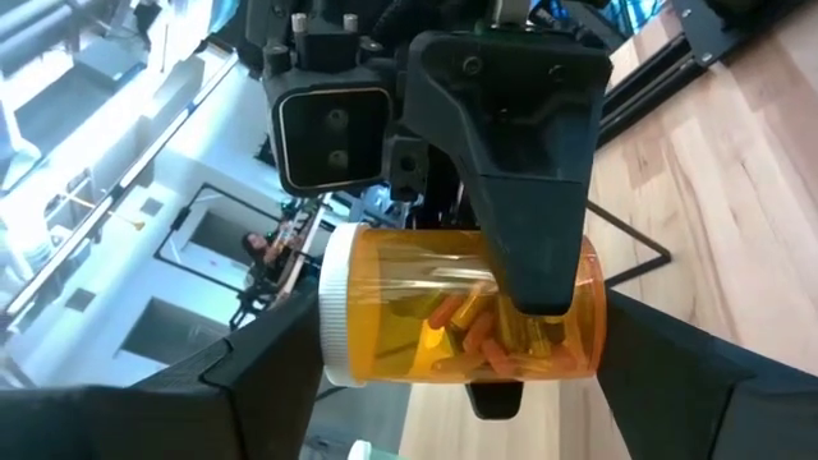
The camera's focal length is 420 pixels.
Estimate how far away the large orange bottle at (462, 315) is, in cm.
10.0
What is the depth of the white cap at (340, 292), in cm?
10.2
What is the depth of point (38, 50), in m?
2.99
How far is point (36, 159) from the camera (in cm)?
310.3
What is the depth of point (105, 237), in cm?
398.3
